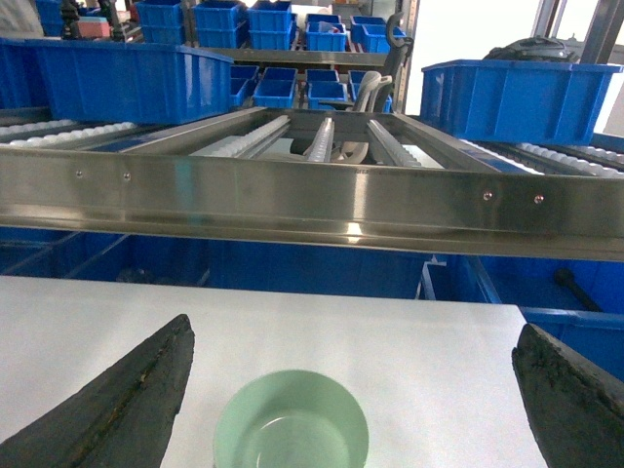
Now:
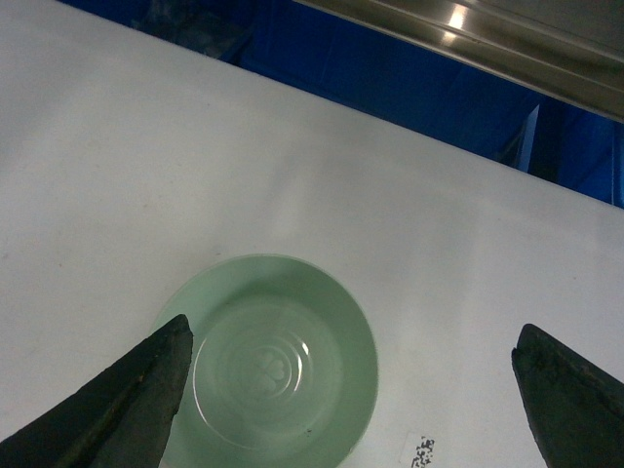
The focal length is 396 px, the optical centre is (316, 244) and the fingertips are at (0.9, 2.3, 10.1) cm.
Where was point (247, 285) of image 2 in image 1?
[264, 405]
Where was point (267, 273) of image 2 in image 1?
[277, 389]
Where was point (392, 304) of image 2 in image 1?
[364, 396]
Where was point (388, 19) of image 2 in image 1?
[304, 238]
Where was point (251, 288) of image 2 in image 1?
[267, 407]
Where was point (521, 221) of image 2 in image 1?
[427, 325]
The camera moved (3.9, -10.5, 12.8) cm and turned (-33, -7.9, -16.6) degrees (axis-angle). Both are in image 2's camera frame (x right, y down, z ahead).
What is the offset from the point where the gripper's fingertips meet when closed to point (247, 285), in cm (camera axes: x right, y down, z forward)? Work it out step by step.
In image 1: (264, 405)
Lens distortion: small
Without the rotation = (264, 405) rotated by (33, 7.9, 16.6) degrees = (312, 158)
Disparity in y = 158 − 285 = -127 px
Pixels from centre = 158 − 244 = -86 px
Depth = (focal length × move down − pixels from centre × move ahead) ÷ disparity = (396 × (-10.5) − (-86) × 12.8) ÷ (-127) = (-4158 − (-1100.8)) ÷ (-127) = -3057.2 ÷ (-127) = 24.1 cm
Right of the camera = (x − centre x) × depth ÷ focal length = (247 − 316) × 24.1 ÷ 396 = -4.2 cm
Down from the camera = (y − centre y) × depth ÷ focal length = (285 − 244) × 24.1 ÷ 396 = 2.5 cm
From the fingertips = (right, down, depth) − fingertips = (-4.2, 2.5, 24.1) − (0.9, 2.3, 10.1) = (-5.1, 0.2, 14.0) cm
Is that point where the fingertips would close? no
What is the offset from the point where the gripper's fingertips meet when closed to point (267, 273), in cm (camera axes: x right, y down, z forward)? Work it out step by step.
In image 1: (277, 389)
Lens distortion: small
Without the rotation = (277, 389) rotated by (33, 7.9, 16.6) degrees = (328, 147)
Disparity in y = 147 − 273 = -126 px
Pixels from centre = 147 − 244 = -97 px
Depth = (focal length × move down − pixels from centre × move ahead) ÷ disparity = (396 × (-10.5) − (-97) × 12.8) ÷ (-126) = (-4158 − (-1241.6)) ÷ (-126) = -2916.4 ÷ (-126) = 23.1 cm
Right of the camera = (x − centre x) × depth ÷ focal length = (267 − 316) × 23.1 ÷ 396 = -2.9 cm
Down from the camera = (y − centre y) × depth ÷ focal length = (273 − 244) × 23.1 ÷ 396 = 1.7 cm
From the fingertips = (right, down, depth) − fingertips = (-2.9, 1.7, 23.1) − (0.9, 2.3, 10.1) = (-3.8, -0.6, 13.0) cm
Is that point where the fingertips would close? no
